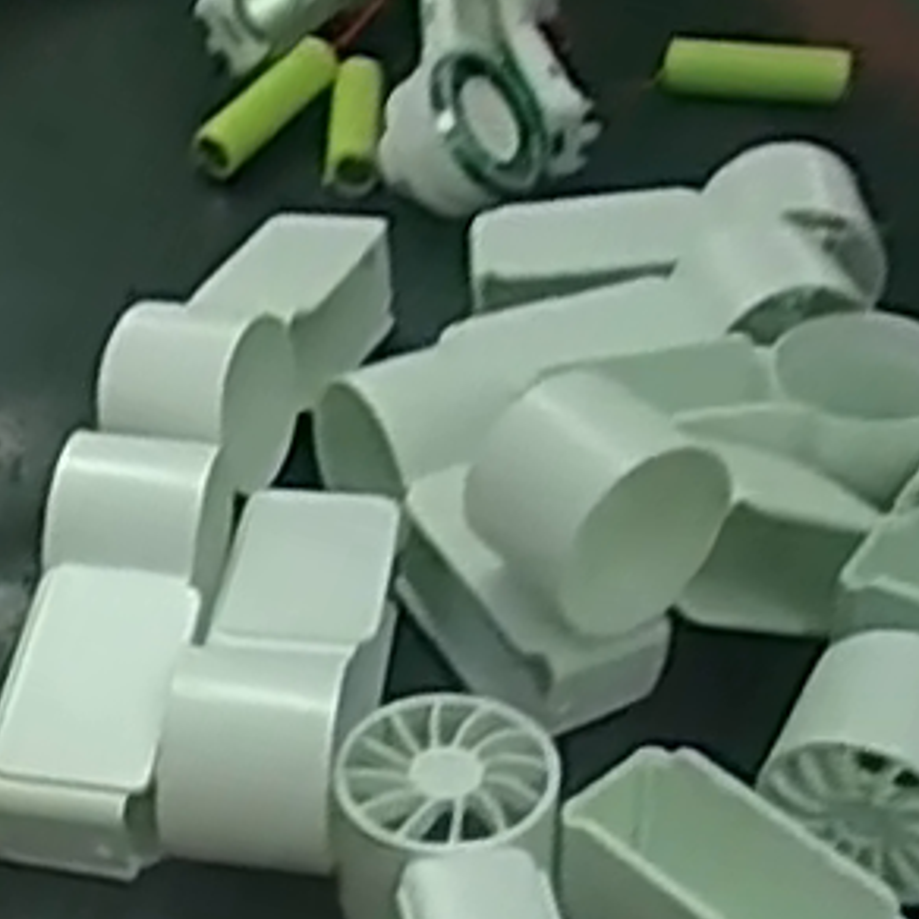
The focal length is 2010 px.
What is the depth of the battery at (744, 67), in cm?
58.5
